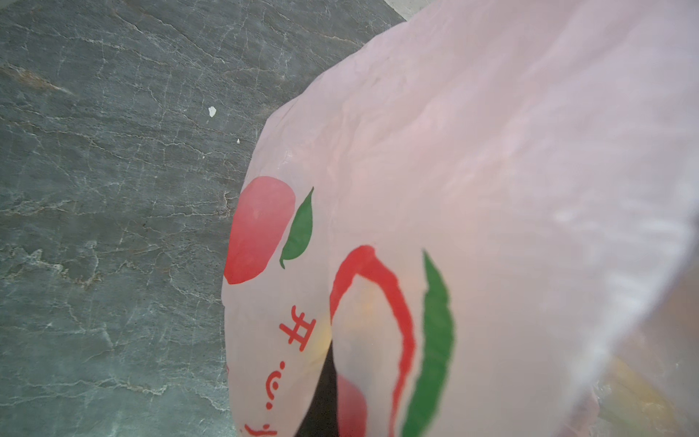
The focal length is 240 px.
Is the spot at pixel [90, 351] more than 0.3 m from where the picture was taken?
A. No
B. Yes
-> A.
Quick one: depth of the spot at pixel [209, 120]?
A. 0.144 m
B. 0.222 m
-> B.
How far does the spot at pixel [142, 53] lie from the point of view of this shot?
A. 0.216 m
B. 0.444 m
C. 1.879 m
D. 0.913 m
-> A.
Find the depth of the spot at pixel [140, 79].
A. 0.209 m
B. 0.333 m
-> A.
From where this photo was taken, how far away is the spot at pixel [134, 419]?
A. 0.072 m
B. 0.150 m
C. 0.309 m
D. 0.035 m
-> B.
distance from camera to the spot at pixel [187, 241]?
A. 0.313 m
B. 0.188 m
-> B.
